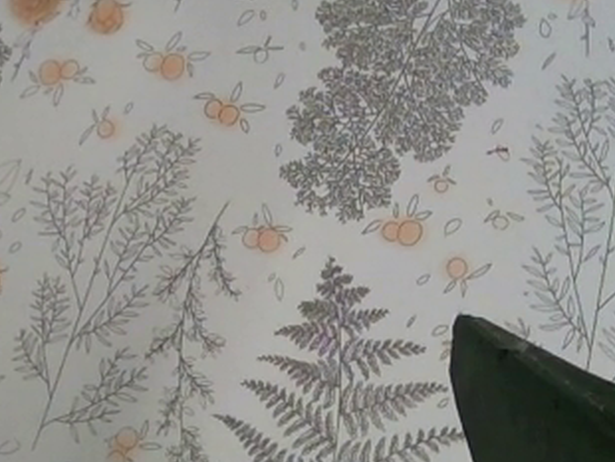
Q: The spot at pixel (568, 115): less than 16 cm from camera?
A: No.
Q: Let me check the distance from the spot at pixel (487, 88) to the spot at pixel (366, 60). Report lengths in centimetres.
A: 5.4 cm.
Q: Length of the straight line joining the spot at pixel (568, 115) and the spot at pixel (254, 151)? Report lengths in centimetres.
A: 13.4 cm.
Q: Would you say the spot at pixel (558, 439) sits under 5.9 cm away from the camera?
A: No.
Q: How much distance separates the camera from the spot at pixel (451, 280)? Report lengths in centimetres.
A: 33.6 cm.
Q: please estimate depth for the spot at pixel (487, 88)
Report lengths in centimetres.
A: 35.2 cm.
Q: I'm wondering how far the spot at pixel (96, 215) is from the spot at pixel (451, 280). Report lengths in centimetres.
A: 15.9 cm.
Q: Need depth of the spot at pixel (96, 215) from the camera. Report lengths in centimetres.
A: 35.0 cm.
